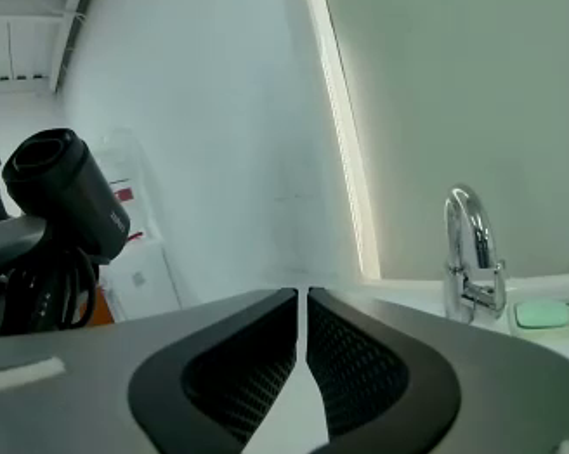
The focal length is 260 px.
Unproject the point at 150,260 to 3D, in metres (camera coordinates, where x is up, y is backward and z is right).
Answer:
(-0.179, -1.215, -0.639)

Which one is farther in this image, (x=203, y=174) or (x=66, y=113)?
(x=66, y=113)

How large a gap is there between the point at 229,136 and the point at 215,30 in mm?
321

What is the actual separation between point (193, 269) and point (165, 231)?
0.777 feet

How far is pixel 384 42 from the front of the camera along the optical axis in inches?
18.19

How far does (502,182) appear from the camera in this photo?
41.6cm

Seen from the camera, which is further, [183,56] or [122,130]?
[122,130]

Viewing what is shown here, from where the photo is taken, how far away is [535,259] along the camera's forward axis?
0.41 meters

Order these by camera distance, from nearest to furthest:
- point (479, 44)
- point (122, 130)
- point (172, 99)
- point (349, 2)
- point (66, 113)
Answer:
point (479, 44), point (349, 2), point (172, 99), point (122, 130), point (66, 113)

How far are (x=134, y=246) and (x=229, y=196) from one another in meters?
0.71

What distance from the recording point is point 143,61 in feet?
3.04

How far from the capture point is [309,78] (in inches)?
19.98

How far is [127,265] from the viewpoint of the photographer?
1.14 metres

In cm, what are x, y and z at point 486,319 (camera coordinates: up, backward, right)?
(-16.7, -36.2, 32.1)

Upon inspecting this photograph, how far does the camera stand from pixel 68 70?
2142mm

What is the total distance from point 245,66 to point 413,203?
0.54 metres

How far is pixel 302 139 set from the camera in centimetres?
55.0

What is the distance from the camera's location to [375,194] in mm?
616

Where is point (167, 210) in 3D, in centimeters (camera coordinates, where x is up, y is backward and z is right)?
(5.8, -109.6, -50.6)

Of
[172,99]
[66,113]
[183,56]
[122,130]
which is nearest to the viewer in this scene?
[183,56]

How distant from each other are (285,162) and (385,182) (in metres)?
0.25

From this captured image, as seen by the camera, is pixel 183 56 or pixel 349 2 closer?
pixel 349 2

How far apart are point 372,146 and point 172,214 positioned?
33.37 inches
